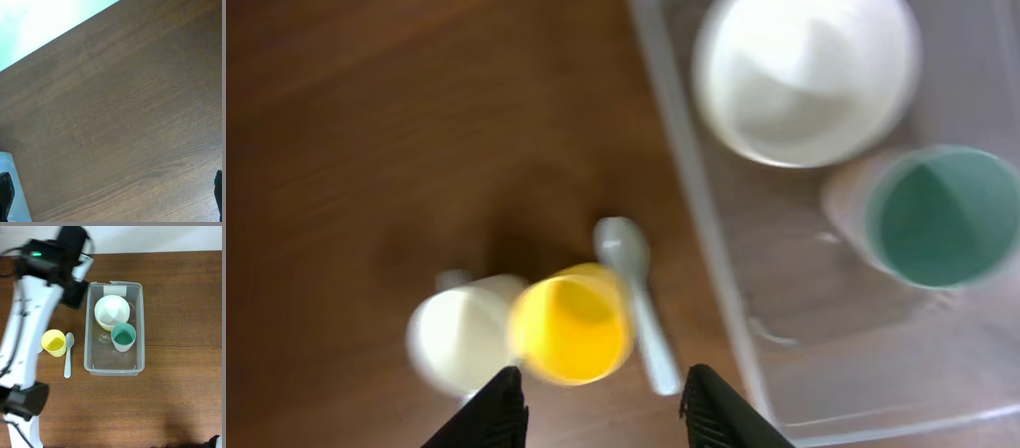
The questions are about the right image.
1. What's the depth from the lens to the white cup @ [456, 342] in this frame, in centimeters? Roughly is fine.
33 cm.
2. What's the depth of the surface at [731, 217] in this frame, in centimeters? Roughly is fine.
36 cm.
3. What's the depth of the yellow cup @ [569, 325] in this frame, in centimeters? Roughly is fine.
33 cm.
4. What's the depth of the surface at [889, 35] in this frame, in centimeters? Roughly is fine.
28 cm.
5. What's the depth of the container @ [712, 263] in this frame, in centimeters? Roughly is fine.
37 cm.
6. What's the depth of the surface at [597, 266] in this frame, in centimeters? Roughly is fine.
37 cm.
